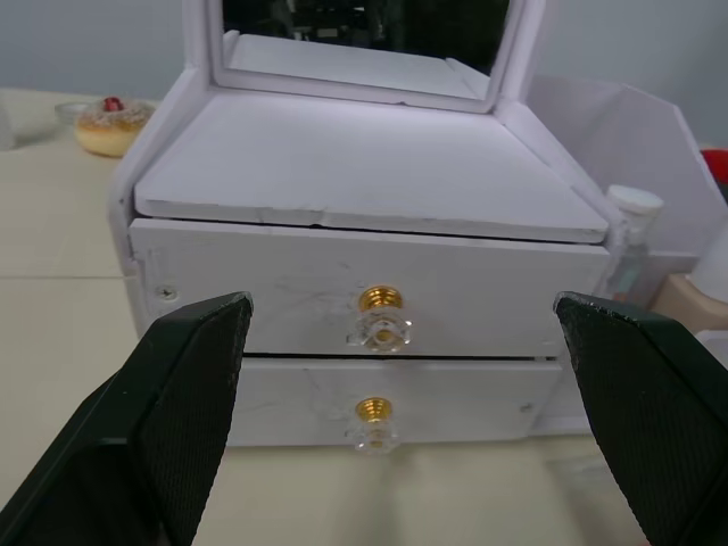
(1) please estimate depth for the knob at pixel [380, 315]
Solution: 0.144 metres
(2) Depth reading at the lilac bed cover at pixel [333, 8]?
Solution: not in view
